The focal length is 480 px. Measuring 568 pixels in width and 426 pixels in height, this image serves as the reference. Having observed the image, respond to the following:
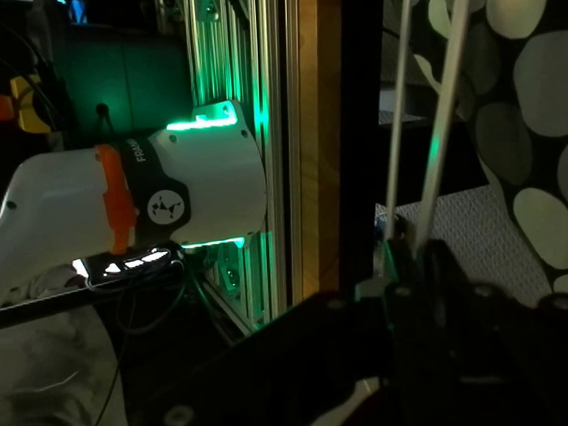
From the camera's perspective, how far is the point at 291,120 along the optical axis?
521 mm

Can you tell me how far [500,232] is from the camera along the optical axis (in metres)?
1.235

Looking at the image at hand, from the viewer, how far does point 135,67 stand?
67.6 cm

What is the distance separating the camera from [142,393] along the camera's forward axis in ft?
3.721

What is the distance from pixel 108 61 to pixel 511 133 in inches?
21.57

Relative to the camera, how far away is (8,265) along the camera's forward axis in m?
0.472

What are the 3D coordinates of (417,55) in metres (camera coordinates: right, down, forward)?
(0.117, -0.138, 0.410)

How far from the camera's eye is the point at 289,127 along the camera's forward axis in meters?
0.525

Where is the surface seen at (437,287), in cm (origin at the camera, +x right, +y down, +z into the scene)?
(4.7, 2.3, 14.3)

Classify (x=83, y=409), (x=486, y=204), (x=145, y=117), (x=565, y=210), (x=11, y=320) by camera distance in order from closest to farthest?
(x=565, y=210), (x=145, y=117), (x=11, y=320), (x=83, y=409), (x=486, y=204)

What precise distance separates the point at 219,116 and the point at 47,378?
84.5 centimetres

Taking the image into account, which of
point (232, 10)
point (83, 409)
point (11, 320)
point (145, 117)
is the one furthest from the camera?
point (83, 409)

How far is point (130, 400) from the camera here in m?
1.151

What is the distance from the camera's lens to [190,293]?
73.5 centimetres

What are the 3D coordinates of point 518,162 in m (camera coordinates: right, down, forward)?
(0.147, -0.032, 0.287)

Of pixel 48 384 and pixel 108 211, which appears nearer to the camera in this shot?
pixel 108 211

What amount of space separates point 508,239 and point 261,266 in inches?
33.84

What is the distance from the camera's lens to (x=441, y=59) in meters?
0.375

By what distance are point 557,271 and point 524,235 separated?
0.104ft

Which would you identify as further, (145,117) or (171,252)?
(171,252)

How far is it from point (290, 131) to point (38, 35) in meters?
0.392

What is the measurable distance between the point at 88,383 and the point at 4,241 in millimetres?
780
